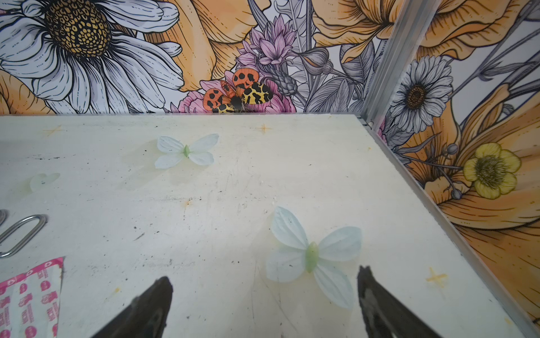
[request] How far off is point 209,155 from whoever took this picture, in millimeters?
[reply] roughly 307 mm
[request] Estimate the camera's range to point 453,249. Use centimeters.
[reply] roughly 21.3 cm
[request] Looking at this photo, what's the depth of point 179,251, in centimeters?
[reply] roughly 20.2 cm
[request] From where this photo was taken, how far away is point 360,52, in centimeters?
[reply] roughly 36.8 cm
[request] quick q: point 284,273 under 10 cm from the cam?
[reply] no
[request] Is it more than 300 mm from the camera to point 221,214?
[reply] no
